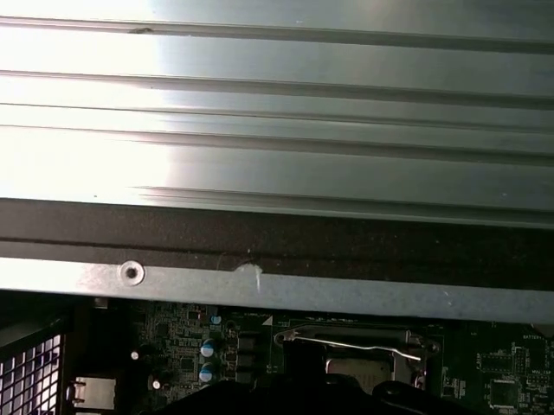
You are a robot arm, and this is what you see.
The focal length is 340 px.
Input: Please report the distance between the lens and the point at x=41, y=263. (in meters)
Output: It's roughly 0.068 m from the lens.
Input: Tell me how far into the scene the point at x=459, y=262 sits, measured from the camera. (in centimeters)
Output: 6.5 cm or so.
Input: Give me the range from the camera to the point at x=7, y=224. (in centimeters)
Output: It's roughly 6.7 cm from the lens.
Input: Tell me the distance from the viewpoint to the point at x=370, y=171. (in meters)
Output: Close to 0.238 m.
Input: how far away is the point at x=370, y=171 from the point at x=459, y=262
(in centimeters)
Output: Roughly 17.9 cm.
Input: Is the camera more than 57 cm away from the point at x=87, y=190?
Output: No
